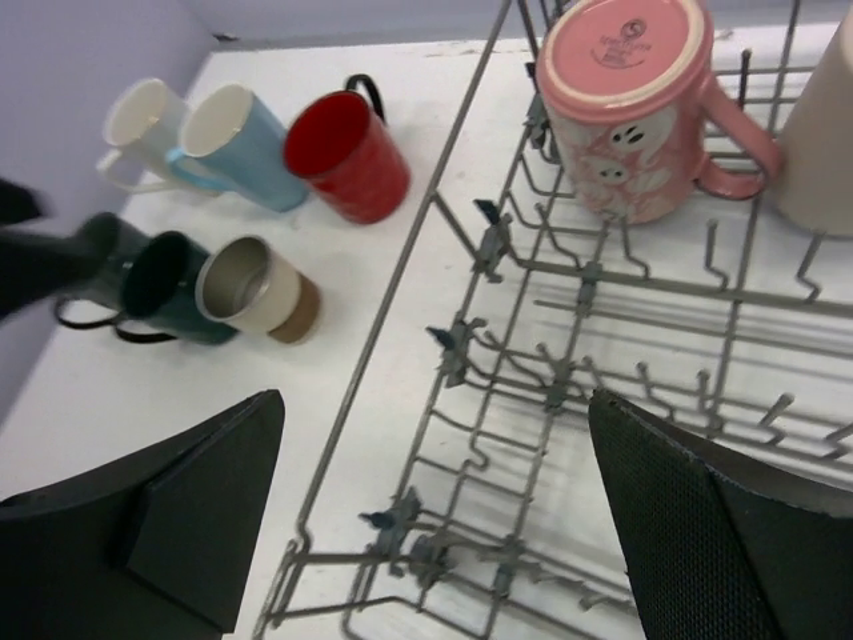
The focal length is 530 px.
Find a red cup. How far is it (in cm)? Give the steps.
Pixel: (339, 146)
Endpoints: (314, 102), (391, 213)
Apparent size = √((391 − 314)² + (213 − 102)²) = 135 px
True size ≈ 11.6 cm
Depth = focal length × true size ÷ apparent size = 530 × 11.6 ÷ 135 = 45.5 cm
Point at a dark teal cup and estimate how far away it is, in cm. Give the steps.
Pixel: (157, 283)
Endpoints: (150, 242), (184, 337)
Apparent size = √((184 − 150)² + (337 − 242)²) = 101 px
True size ≈ 9.7 cm
Depth = focal length × true size ÷ apparent size = 530 × 9.7 ÷ 101 = 50.9 cm
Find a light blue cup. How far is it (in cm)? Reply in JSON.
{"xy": [232, 134], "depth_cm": 44.7}
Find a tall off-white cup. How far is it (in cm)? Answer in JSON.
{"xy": [813, 190], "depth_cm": 27.7}
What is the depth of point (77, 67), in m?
0.636
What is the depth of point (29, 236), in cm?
19.5
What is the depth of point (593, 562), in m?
0.322
